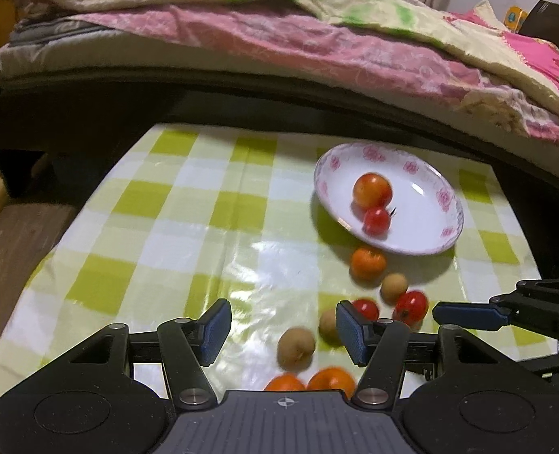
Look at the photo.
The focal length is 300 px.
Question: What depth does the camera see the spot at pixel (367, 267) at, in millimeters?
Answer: Roughly 265 mm from the viewpoint.

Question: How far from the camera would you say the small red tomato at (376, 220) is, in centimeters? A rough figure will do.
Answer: Close to 30 cm.

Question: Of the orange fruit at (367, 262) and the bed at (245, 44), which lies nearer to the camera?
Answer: The orange fruit, it seems.

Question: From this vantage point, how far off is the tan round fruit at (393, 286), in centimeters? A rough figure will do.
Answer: About 26 cm.

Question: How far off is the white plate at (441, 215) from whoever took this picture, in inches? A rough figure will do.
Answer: Around 13 in.

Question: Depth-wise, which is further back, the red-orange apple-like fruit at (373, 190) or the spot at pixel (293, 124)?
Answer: I'd go with the spot at pixel (293, 124).

